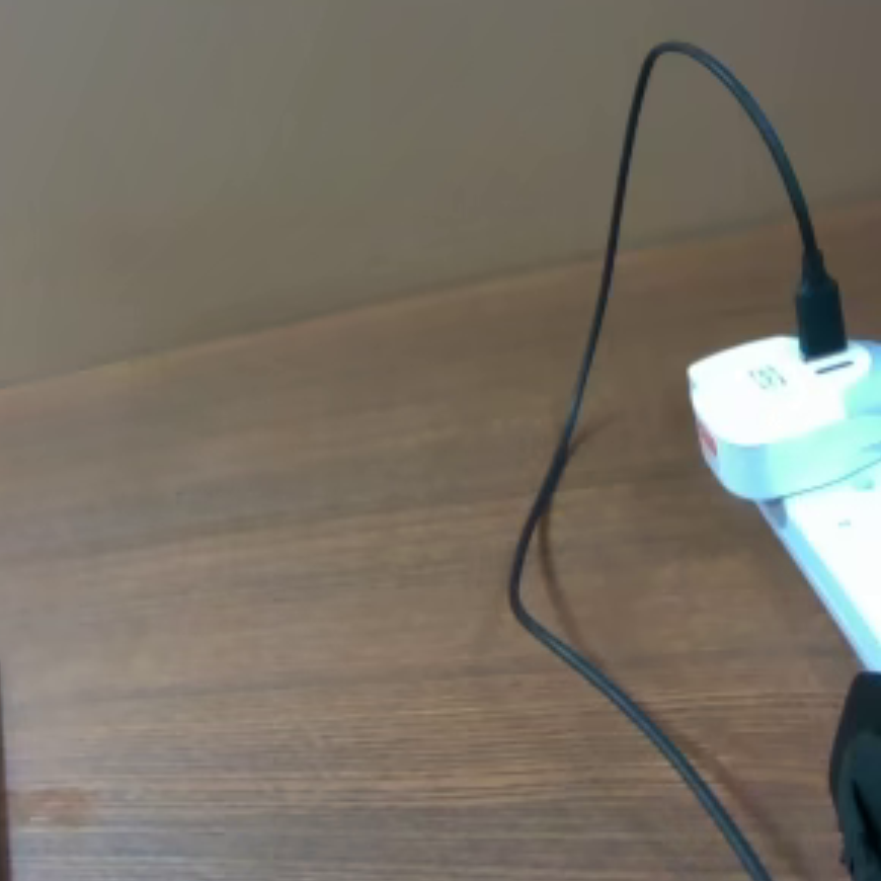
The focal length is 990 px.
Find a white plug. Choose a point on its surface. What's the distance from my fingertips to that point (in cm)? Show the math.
Where the fingertips would meet: pixel (359, 717), depth ≈ 9.5 cm
White plug: pixel (800, 417), depth ≈ 31.7 cm
Forward = object depth - fingertip depth = 31.7 - 9.5 = 22.2 cm
Right of the fingertips ≈ 14.2 cm
Down from the fingertips ≈ -1.5 cm
Straight-line distance = sqrt(forward^2 + right^2 + down^2) = sqrt(22.2^2 + 14.2^2 + (-1.5)^2) = 26.4 cm
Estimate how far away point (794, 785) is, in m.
0.27
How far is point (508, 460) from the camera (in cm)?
44.7
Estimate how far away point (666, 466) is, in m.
0.41
